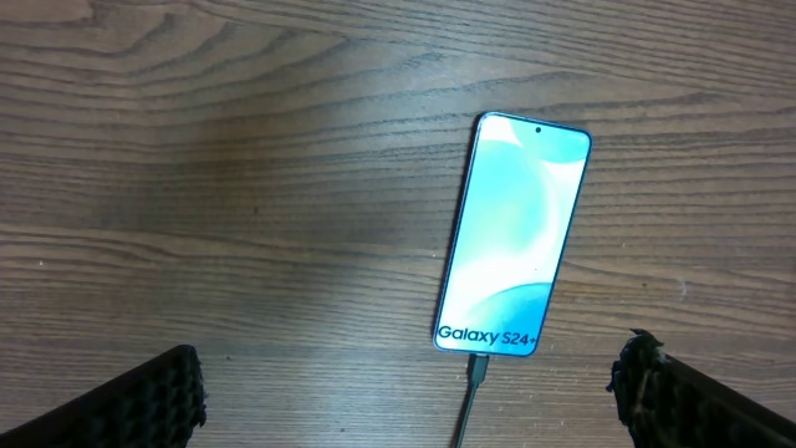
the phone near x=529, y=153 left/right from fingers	Right by 80 millimeters
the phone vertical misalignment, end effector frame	Up by 3 millimeters
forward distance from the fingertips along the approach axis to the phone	170 millimeters
